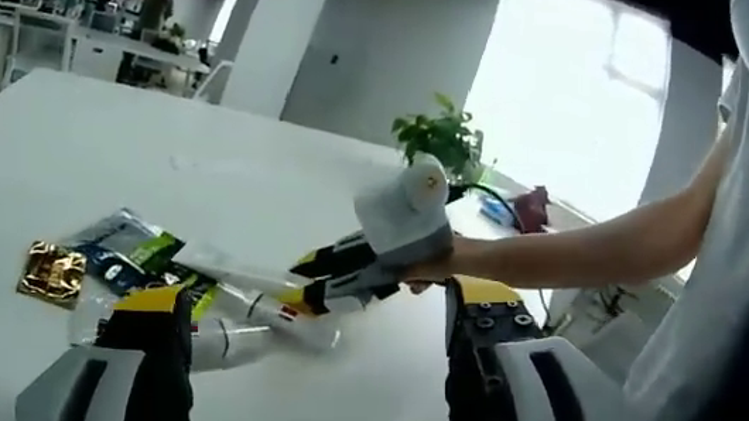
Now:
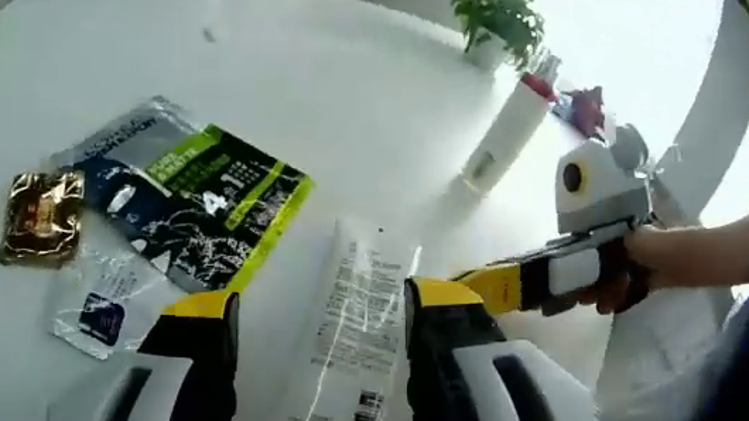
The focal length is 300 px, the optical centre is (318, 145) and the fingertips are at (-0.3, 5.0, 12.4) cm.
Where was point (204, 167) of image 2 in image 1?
[163, 257]
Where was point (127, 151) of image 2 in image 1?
[112, 243]
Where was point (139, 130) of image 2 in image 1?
[117, 230]
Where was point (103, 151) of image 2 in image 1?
[96, 242]
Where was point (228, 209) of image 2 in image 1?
[180, 283]
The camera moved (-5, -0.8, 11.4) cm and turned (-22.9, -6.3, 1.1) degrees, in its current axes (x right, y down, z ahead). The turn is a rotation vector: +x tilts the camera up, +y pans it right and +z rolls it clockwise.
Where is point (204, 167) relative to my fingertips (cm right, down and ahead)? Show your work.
Match in image 1: (163, 257)
Lens distortion: too large to triangulate
Estimated depth ≈ 19.5 cm
Right of the camera ≈ -7.8 cm
Down from the camera ≈ 1.5 cm
Offset = (right, down, depth) − fingertips = (-7.8, 1.5, 19.5) − (-0.3, 5.0, 12.4) = (-7.5, -3.5, 7.1) cm
If I closed now, would that point be between the fingertips? no
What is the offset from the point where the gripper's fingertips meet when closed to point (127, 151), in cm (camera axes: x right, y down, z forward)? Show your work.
Match in image 1: (112, 243)
Lens distortion: too large to triangulate
Estimated depth ≈ 18.1 cm
Right of the camera ≈ -13.4 cm
Down from the camera ≈ 0.5 cm
Offset = (right, down, depth) − fingertips = (-13.4, 0.5, 18.1) − (-0.3, 5.0, 12.4) = (-13.1, -4.5, 5.7) cm
If I closed now, would that point be between the fingertips? no
